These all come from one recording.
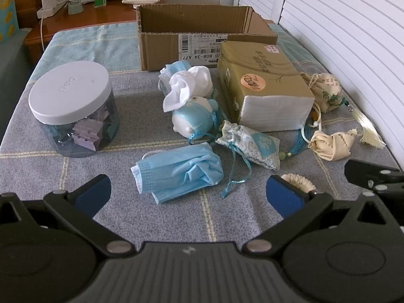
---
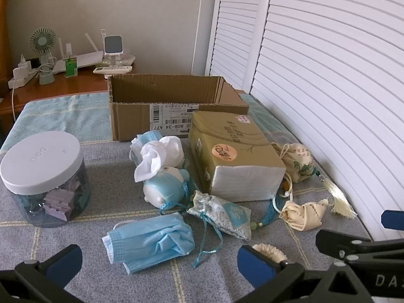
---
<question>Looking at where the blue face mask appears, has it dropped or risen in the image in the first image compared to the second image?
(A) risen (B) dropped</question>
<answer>(A)</answer>
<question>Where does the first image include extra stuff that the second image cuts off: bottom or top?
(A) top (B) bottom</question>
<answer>(B)</answer>
